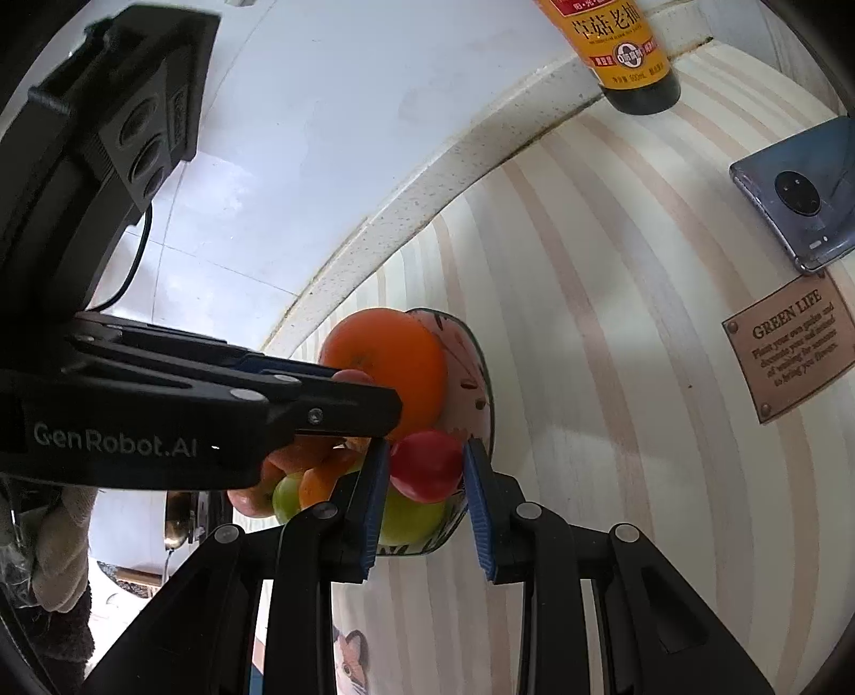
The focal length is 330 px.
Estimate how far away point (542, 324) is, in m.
0.176
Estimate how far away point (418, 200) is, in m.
0.273
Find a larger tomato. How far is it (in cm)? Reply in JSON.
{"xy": [426, 464], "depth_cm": 12.1}
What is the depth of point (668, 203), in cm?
12.7
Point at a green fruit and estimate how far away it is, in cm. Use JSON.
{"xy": [407, 522], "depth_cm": 14.7}
